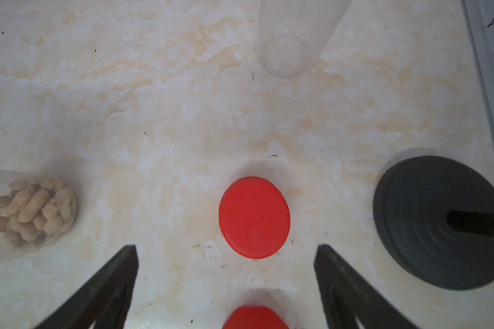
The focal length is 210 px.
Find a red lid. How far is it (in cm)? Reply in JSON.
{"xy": [254, 210], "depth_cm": 19.8}
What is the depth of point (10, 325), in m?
0.217
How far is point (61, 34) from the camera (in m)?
0.291
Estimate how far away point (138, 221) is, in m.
0.230
